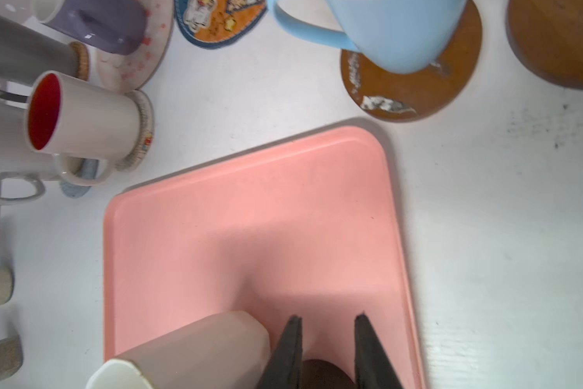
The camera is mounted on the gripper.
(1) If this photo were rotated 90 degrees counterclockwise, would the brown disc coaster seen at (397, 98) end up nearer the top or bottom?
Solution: top
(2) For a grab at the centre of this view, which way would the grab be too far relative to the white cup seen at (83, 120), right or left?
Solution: right
